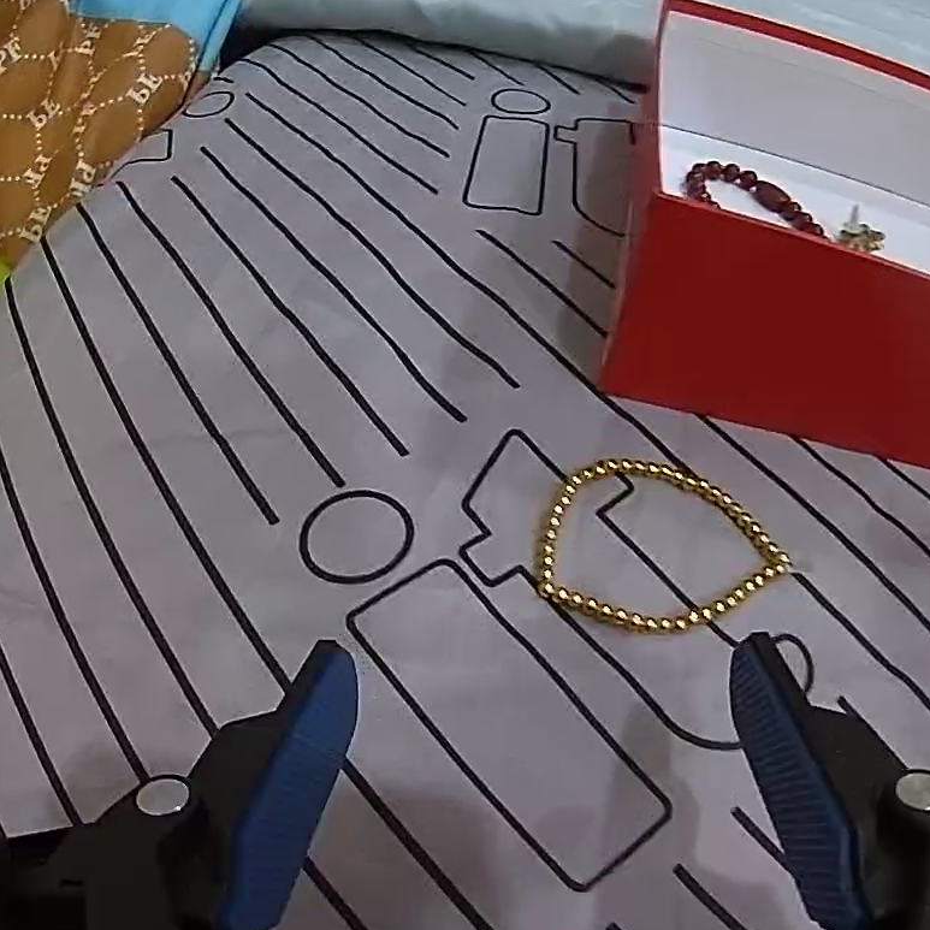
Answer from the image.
### Ignore everything else; how wide is the small gold charm near 775,564? Tell me briefly.
To grasp the small gold charm near 775,564, the gripper must open about 5.5 centimeters.

### What's the depth to the red box? Tell me briefly.
The red box is at a depth of 17.4 centimeters.

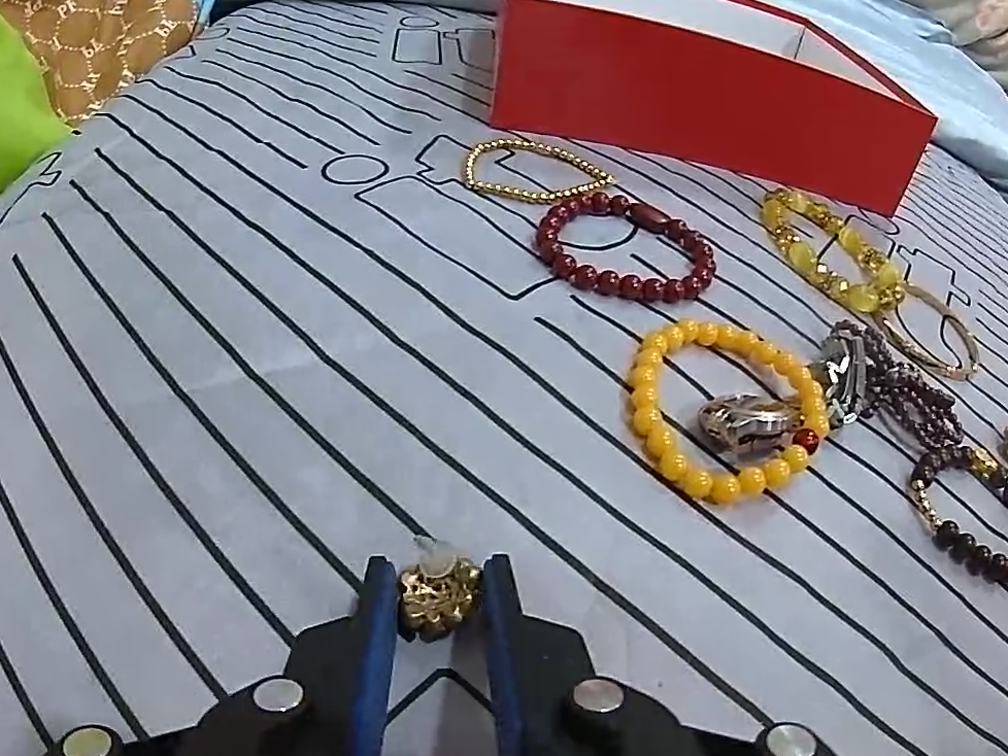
### What's the depth to the small gold charm near 438,588? Tell me briefly.
The small gold charm near 438,588 is at a depth of 12.5 centimeters.

